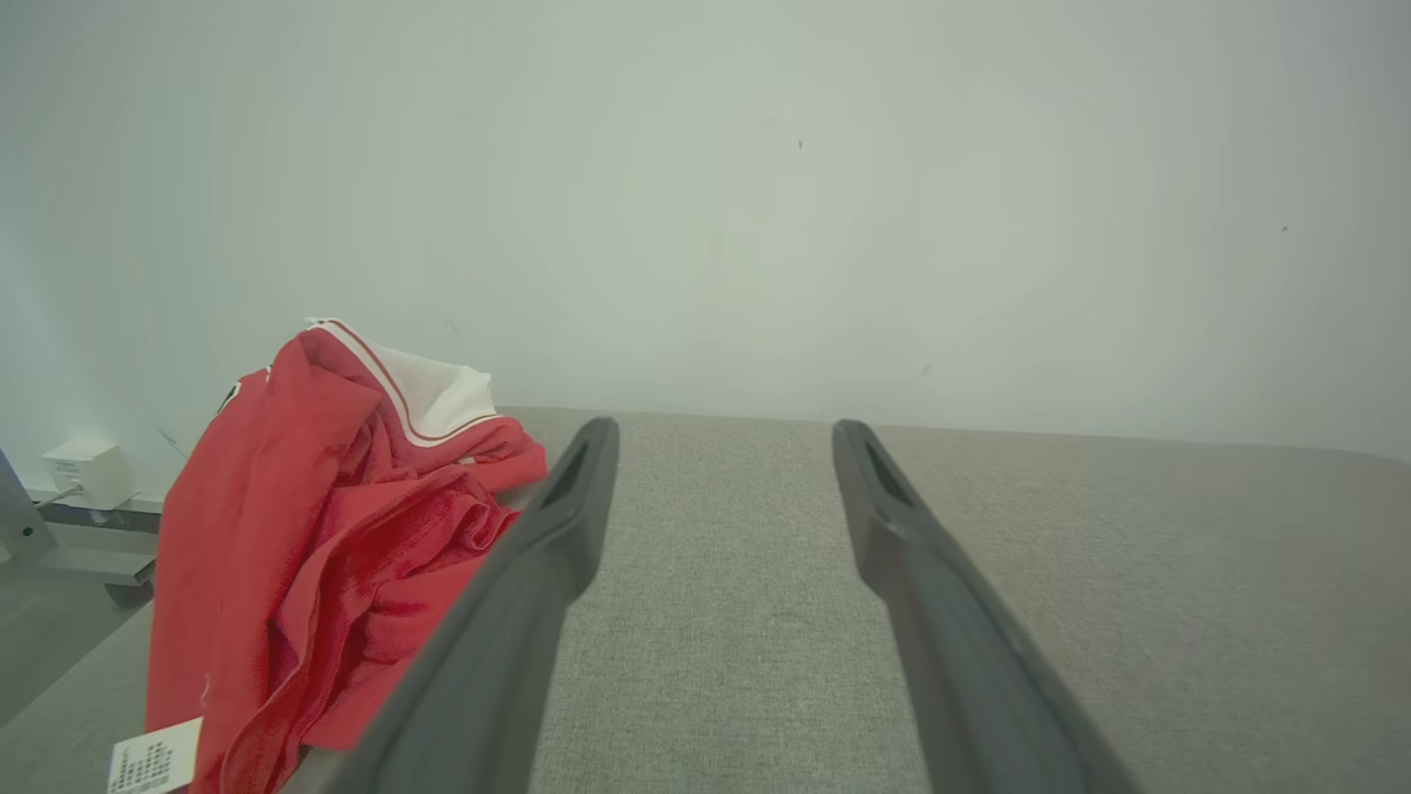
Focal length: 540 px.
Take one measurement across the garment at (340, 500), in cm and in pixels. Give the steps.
Physical size ≈ 23.2 cm
Opposite edges: (185, 719), (438, 363)
Apparent size = √((438 - 185)² + (719 - 363)²) = 437 px
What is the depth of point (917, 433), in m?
0.470
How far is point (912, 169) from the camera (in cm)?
56.6
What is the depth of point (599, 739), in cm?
21.6
